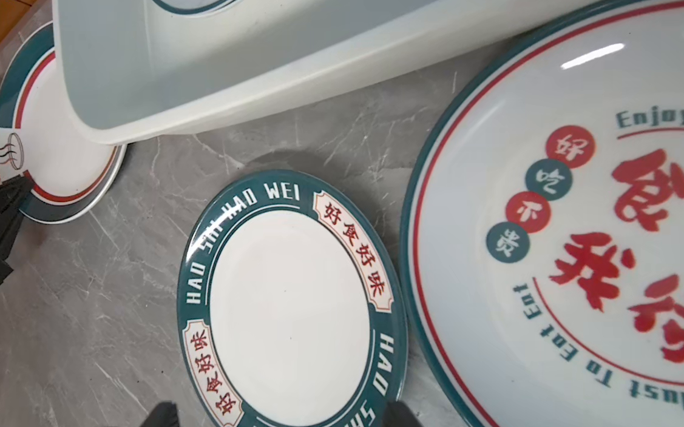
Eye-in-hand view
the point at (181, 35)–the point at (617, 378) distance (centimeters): 35.0
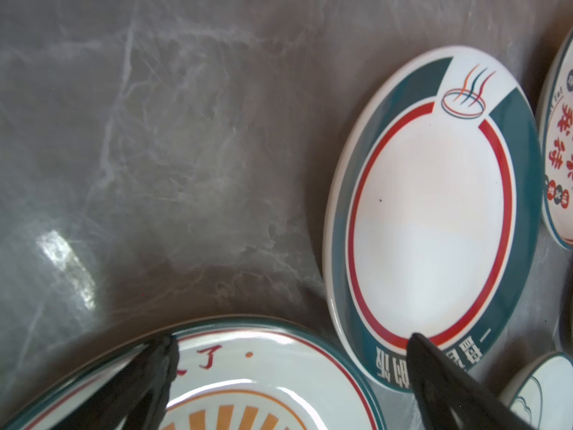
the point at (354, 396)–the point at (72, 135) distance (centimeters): 18.0
